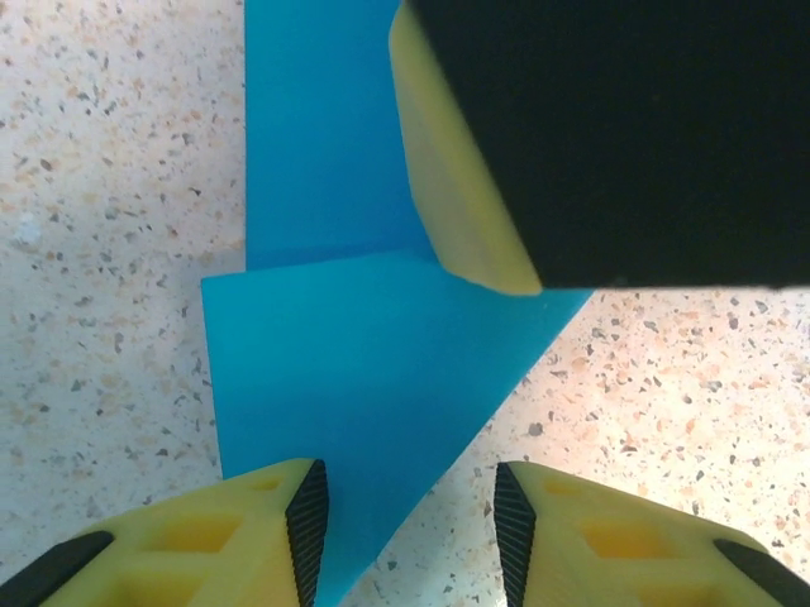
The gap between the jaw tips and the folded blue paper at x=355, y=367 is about 33 millimeters.
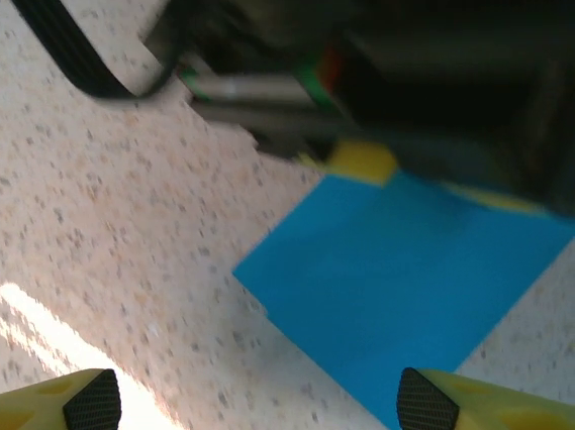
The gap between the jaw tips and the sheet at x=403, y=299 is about 97 millimeters.
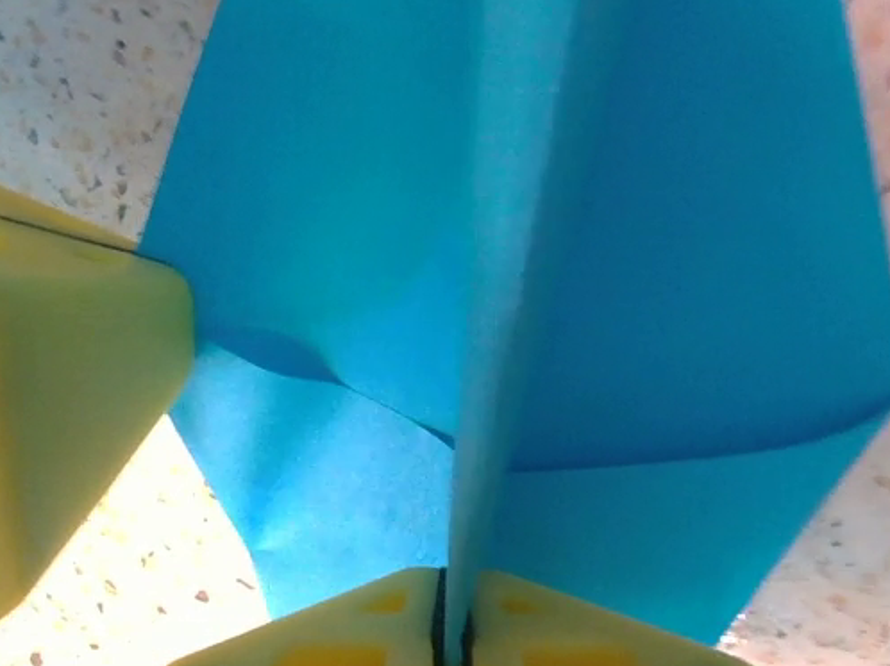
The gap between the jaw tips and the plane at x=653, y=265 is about 52 millimeters.
